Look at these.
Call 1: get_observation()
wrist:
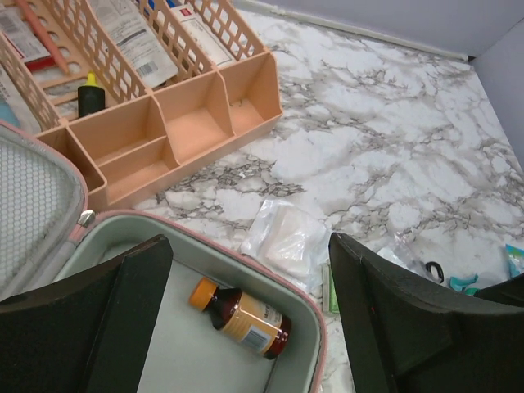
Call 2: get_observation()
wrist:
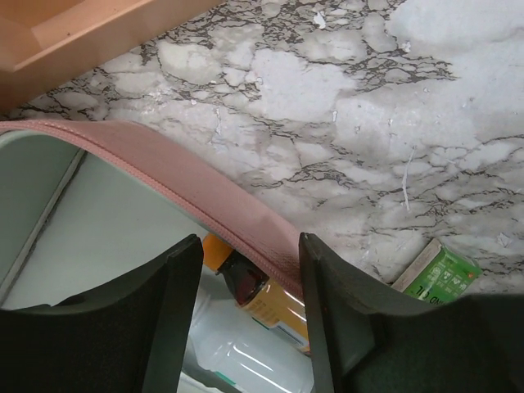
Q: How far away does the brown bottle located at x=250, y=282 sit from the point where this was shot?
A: about 0.175 m
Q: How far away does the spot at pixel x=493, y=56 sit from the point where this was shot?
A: about 0.196 m
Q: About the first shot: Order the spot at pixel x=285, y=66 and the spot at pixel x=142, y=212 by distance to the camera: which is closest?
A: the spot at pixel x=142, y=212
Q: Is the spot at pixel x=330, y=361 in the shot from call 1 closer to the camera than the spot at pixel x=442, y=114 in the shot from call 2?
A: no
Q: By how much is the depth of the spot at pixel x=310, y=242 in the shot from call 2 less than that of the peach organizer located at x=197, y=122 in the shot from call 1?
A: 0.256 m
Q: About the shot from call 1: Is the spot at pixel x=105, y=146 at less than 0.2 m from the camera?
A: no
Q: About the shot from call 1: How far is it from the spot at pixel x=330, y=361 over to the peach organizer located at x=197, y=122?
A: about 0.318 m
